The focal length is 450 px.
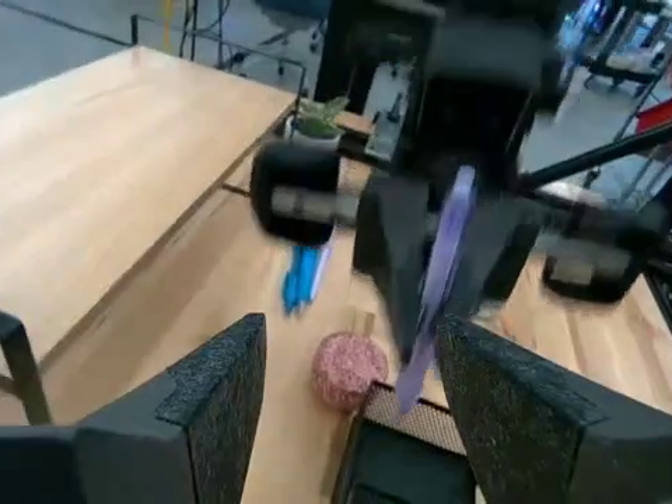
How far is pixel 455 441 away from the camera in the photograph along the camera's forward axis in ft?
1.233

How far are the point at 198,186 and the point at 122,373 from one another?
0.165m

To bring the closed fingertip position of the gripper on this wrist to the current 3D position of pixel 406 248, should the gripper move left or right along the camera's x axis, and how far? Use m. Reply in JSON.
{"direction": "right", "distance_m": 0.024}

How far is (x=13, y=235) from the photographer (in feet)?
0.798

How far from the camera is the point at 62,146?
1.053ft

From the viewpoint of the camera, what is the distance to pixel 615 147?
657 mm

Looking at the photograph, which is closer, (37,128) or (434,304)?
(434,304)

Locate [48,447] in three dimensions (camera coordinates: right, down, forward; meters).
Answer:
(-0.022, 0.015, 0.033)

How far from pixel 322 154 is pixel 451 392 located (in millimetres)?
148

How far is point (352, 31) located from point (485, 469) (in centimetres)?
97.1

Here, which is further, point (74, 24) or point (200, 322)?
point (74, 24)

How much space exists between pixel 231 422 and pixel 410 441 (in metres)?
0.335

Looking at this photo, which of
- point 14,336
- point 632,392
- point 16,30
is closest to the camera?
point 14,336

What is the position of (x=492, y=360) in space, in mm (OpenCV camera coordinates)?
(28, 19, 81)

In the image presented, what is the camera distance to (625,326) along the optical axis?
568 mm

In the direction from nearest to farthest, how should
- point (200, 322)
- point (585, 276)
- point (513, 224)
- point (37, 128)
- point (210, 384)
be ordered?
point (210, 384), point (513, 224), point (585, 276), point (37, 128), point (200, 322)

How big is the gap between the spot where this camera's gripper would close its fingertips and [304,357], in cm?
31.5

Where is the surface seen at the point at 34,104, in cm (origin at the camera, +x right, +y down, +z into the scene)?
(-24.6, -12.1, 35.6)

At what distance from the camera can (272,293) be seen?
466 mm

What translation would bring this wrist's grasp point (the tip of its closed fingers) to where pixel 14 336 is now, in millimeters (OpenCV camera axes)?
(-125, 11, 53)

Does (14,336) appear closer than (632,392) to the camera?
Yes

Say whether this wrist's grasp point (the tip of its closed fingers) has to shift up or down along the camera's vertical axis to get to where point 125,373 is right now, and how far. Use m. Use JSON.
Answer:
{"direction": "down", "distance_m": 0.078}

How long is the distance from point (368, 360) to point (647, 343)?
0.388 metres

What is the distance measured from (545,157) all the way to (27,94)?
2.869 meters

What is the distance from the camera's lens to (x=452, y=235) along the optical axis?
155 millimetres

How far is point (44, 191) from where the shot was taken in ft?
0.912

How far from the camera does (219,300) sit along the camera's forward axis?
441 mm
